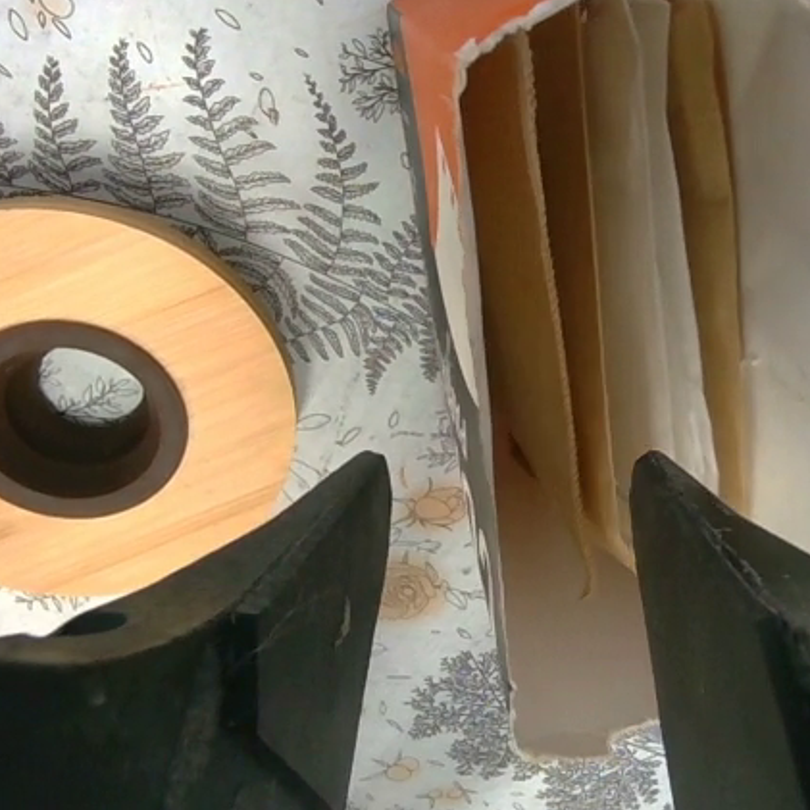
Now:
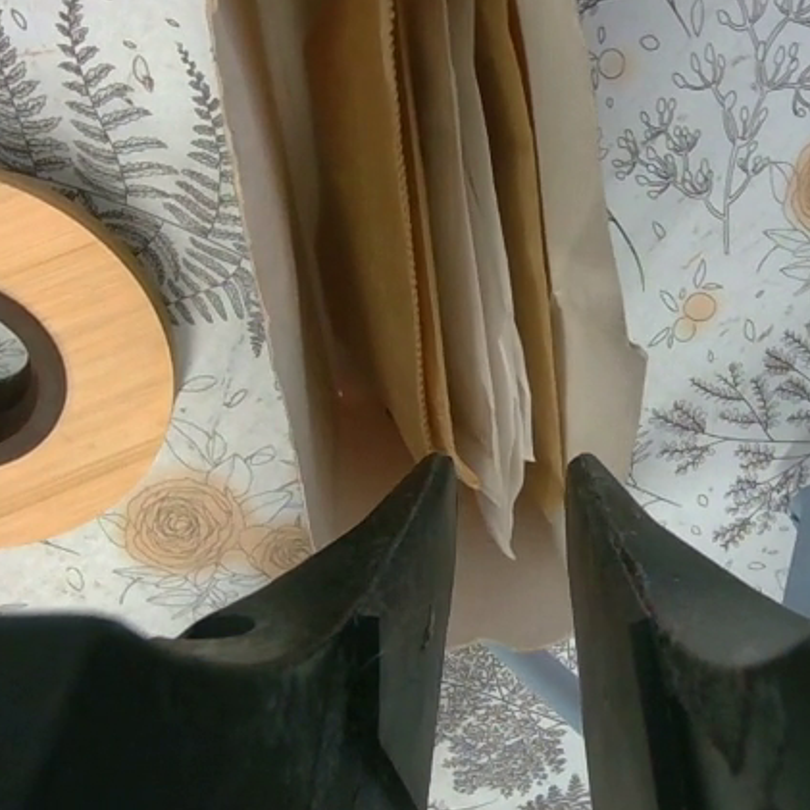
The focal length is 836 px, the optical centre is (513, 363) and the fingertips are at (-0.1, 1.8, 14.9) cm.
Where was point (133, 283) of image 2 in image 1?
[259, 326]
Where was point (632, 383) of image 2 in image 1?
out of view
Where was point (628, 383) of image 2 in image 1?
out of view
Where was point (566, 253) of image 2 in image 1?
[772, 319]
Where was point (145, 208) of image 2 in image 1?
[265, 245]
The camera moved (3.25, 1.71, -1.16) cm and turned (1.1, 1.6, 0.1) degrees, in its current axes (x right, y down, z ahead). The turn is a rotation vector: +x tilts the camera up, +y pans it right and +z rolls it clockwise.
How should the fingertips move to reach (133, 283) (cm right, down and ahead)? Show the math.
Match in image 1: (259, 326)
Lens distortion: small
With the camera's turn undone = (259, 326) rotated by (-1.1, -1.6, -0.1) degrees = (233, 342)
Parallax in x = 233 - 133 = 100 px
Pixels from centre = 233 - 513 = -280 px
Depth = (focal length × move right - pixels from centre × move ahead) / parallax = (836 × 3.25 - (-280) × (-1.16)) / 100 = (2717 - 324.8) / 100 = 2392.2 / 100 = 23.9 cm
Right of the camera = (x - centre x) × depth / focal length = (133 - 513) × 23.9 / 836 = -10.9 cm
Down from the camera = (y - centre y) × depth / focal length = (283 - 363) × 23.9 / 836 = -2.3 cm
Offset = (right, down, depth) - fingertips = (-10.9, -2.3, 23.9) - (-0.1, 1.8, 14.9) = (-10.8, -4.1, 9.0) cm
Would closing now pinch that exact spot? no
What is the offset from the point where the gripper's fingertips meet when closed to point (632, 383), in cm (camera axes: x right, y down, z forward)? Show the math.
Match in image 1: out of view, so can't triangulate
Estimated depth ≈ 16.7 cm
Right of the camera = (x - centre x) × depth / focal length = (632 - 513) × 16.7 / 836 = 2.4 cm
Down from the camera = (y - centre y) × depth / focal length = (383 - 363) × 16.7 / 836 = 0.4 cm
Offset = (right, down, depth) - fingertips = (2.4, 0.4, 16.7) - (-0.1, 1.8, 14.9) = (2.5, -1.4, 1.8) cm
Would closing now pinch that exact spot? no
